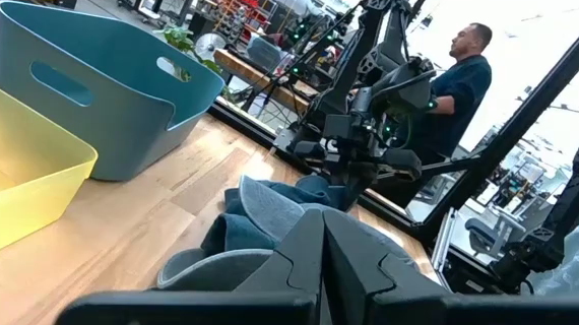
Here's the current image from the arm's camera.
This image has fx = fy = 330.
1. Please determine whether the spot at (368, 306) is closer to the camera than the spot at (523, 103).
Yes
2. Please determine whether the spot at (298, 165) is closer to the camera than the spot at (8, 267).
No
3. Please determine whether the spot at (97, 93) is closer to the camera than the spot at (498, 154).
Yes
